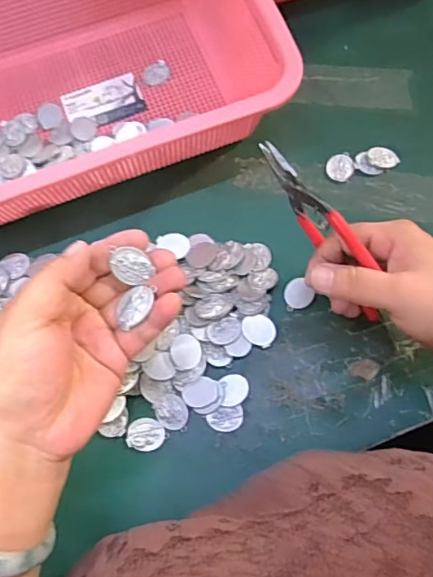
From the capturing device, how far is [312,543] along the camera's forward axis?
8.18 inches

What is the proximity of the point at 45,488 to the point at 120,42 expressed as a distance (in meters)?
0.383

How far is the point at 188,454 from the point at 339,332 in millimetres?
139

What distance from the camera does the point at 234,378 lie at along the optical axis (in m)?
0.354

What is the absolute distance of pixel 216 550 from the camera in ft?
0.729

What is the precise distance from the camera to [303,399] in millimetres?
349

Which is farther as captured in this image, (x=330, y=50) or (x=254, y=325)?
(x=330, y=50)

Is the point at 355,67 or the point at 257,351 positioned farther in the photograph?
the point at 355,67

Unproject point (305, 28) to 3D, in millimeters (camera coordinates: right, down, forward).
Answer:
(82, -238, 448)

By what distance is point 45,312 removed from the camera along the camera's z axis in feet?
0.778

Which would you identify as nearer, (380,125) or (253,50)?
(253,50)

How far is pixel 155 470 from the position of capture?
1.113ft

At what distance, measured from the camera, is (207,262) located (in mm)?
377

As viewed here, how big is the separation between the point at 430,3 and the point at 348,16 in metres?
0.080

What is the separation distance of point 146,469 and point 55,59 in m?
0.363

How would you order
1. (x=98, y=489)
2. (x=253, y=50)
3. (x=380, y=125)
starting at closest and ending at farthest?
1. (x=98, y=489)
2. (x=253, y=50)
3. (x=380, y=125)

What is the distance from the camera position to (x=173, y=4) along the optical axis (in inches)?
18.17

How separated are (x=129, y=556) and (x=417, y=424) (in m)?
0.212

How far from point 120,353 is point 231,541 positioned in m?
0.110

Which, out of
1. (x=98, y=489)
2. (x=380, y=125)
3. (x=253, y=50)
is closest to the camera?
(x=98, y=489)

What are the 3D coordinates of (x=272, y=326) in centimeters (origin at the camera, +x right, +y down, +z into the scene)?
(4.1, 2.8, 36.0)

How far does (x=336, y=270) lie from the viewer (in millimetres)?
296

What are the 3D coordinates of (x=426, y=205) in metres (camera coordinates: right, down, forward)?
(0.170, -0.067, 0.396)
